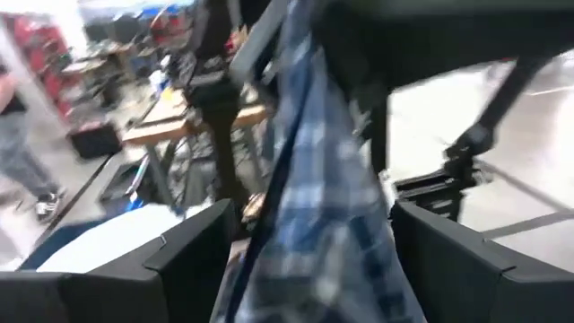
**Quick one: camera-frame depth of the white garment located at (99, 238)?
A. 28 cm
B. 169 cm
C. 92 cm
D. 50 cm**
D

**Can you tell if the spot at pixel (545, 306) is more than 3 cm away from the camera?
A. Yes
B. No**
A

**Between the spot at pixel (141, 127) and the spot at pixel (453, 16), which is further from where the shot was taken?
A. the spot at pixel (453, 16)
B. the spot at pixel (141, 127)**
B

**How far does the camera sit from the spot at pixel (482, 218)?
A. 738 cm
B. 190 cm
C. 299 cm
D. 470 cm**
B

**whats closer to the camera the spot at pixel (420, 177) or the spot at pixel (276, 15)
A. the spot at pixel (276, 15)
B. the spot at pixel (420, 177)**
A

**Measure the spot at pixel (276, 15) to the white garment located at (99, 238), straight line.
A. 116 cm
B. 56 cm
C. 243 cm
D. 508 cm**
B

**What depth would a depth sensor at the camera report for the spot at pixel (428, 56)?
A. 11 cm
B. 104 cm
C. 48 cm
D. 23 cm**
A

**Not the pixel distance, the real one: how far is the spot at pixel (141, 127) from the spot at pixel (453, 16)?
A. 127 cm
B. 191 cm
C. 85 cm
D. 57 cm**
B

